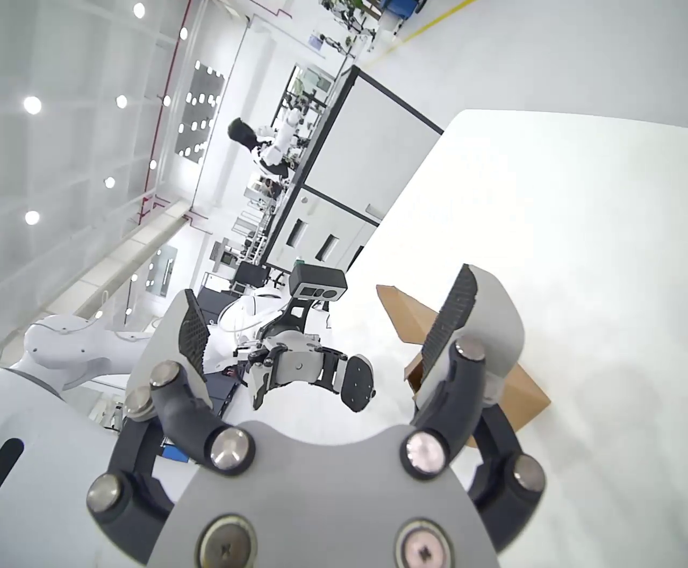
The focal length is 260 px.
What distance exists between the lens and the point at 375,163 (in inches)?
33.10

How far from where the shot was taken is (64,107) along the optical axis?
10.725ft

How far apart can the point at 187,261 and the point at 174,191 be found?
1891 millimetres

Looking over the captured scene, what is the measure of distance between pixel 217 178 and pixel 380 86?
21.827ft

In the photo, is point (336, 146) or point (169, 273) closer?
point (336, 146)

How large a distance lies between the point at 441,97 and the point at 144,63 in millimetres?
5475

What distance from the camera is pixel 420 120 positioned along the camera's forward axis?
0.769 m

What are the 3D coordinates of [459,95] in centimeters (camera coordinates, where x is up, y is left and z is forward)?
(134.2, -93.1, 187.5)

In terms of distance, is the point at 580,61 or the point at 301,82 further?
the point at 301,82

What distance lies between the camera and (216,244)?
6.301m

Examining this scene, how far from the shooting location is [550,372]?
0.757 ft

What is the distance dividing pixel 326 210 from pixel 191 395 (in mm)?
877

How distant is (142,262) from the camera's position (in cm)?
556.3

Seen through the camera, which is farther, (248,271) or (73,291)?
(73,291)

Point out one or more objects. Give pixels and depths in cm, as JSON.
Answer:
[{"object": "carton", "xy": [524, 390], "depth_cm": 21.0}]

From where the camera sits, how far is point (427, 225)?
1.641 ft

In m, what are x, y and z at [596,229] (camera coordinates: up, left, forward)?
(0.044, -0.259, 0.239)

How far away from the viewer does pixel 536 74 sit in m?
1.284
